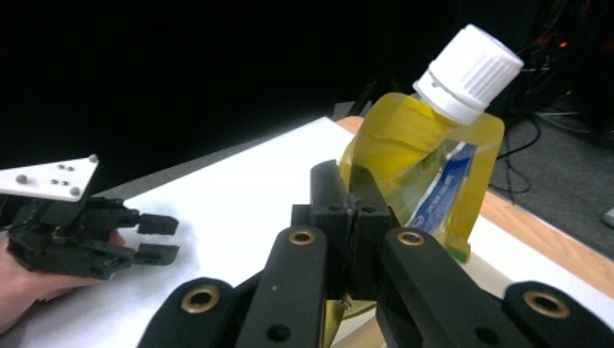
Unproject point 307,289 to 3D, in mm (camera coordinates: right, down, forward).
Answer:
(0, 21, 57)

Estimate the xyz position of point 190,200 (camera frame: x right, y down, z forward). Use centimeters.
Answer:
(-16.3, 3.8, 44.1)

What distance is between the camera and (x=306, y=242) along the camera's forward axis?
0.071 metres

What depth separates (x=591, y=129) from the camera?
58.61 inches

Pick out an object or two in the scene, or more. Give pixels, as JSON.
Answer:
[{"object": "yellow pouch", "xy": [417, 163]}]

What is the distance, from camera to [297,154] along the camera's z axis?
19.79 inches

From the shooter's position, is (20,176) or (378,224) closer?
(378,224)

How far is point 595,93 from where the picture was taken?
4.778ft

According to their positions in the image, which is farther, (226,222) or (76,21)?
(76,21)

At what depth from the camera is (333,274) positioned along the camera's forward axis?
0.273 ft

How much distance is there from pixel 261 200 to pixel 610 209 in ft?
4.465

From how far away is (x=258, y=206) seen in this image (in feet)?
1.382

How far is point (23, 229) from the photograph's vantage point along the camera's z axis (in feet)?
0.865

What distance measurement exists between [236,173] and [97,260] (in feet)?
0.751

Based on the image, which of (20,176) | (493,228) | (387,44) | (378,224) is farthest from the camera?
(387,44)

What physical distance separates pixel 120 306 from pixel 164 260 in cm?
6.9

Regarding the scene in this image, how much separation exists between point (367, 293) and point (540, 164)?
1604mm

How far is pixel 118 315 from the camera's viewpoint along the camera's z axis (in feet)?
1.040
